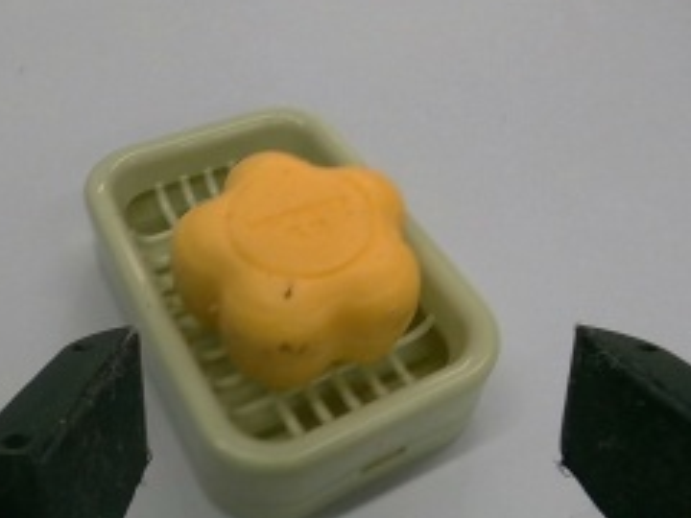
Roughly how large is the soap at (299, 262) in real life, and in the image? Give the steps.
Actual span ≈ 6.0 cm
Edge pixels: (183, 301), (404, 228)
Span in pixels = √((404 − 183)² + (301 − 228)²) = 233 px
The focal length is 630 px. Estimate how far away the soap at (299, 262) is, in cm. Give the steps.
Distance from the camera = focal length × actual span / span in pixels = 630 × 6.0 / 233 = 16.2 cm
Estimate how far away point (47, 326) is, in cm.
19.7
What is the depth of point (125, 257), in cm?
17.4
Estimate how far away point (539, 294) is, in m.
0.21
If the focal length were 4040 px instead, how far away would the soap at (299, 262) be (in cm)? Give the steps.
Distance from the camera = focal length × actual span / span in pixels = 4040 × 6.0 / 233 = 104.0 cm
